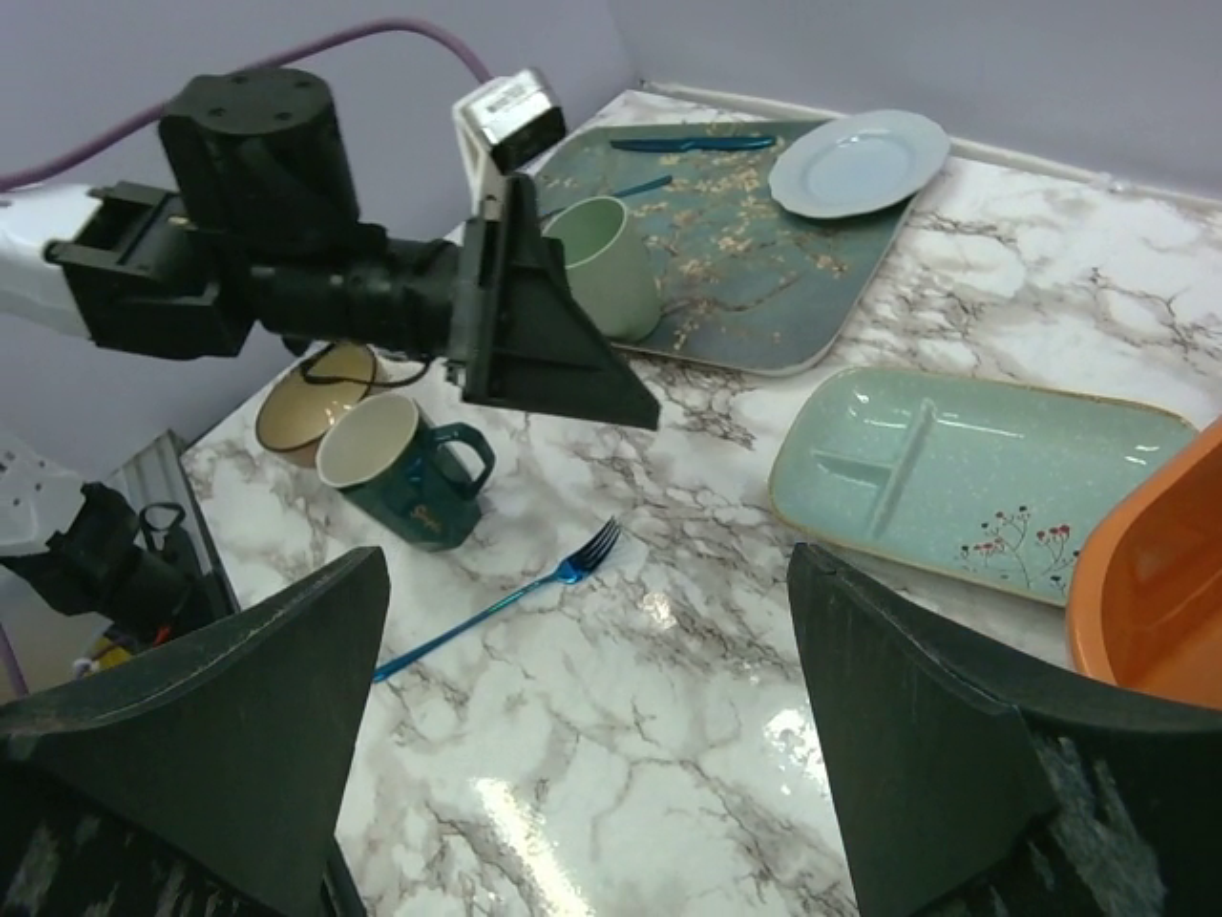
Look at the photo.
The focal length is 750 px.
To get to the spot where the dish located at (965, 478) is, the tan bowl located at (298, 411) should go, by the camera's axes, 51.3 cm right, 5.8 cm down and 25.3 cm back.
To place the small white plate located at (860, 163) at the dark mug, the robot would have to move it horizontally to the left in the image.
For the small white plate located at (860, 163) versus the dark mug in the camera frame, the vertical direction is up.
